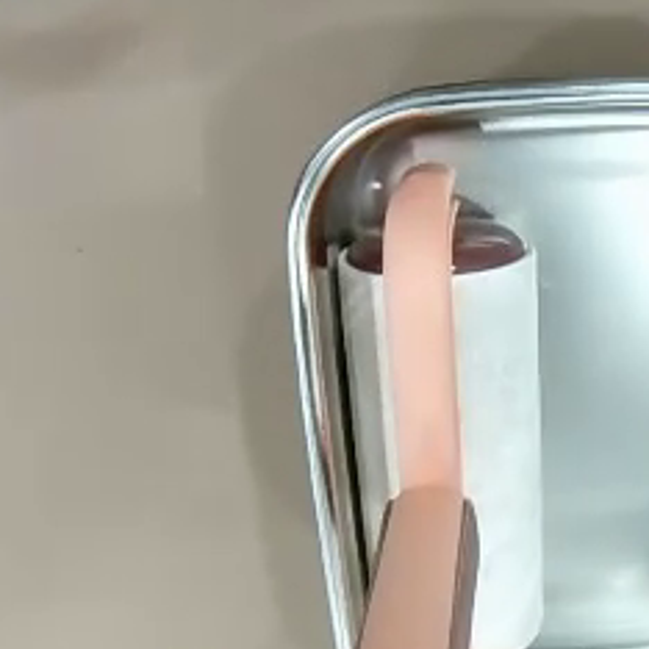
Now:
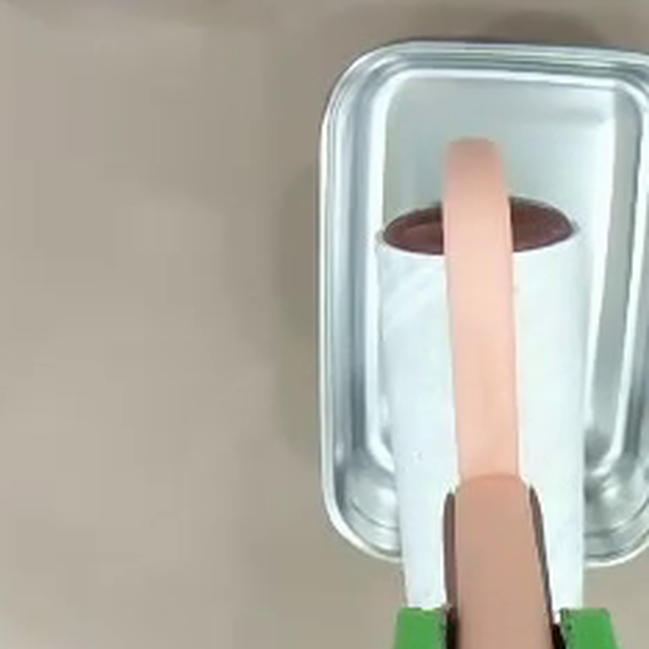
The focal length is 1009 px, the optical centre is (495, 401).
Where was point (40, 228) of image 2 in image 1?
out of view
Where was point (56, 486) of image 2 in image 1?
out of view
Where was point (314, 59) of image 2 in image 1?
[270, 122]
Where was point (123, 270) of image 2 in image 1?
[40, 446]
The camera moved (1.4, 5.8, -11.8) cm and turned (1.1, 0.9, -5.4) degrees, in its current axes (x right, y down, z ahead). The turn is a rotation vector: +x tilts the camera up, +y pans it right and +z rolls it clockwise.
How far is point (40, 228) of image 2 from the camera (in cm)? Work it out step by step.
Match in image 1: out of view, so can't triangulate
Depth ≈ 37.3 cm
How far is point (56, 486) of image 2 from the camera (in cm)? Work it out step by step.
Match in image 1: out of view, so can't triangulate
Depth ≈ 41.5 cm
